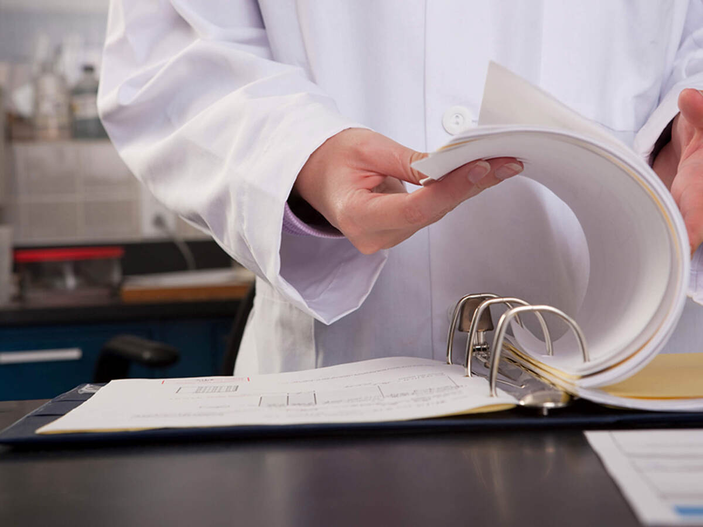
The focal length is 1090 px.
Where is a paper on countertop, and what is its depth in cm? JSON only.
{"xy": [286, 399], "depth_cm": 53.9}
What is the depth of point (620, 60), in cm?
74.9
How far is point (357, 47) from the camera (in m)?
0.75
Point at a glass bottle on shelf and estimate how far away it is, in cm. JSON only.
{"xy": [50, 103], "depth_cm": 215.1}
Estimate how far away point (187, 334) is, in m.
1.66
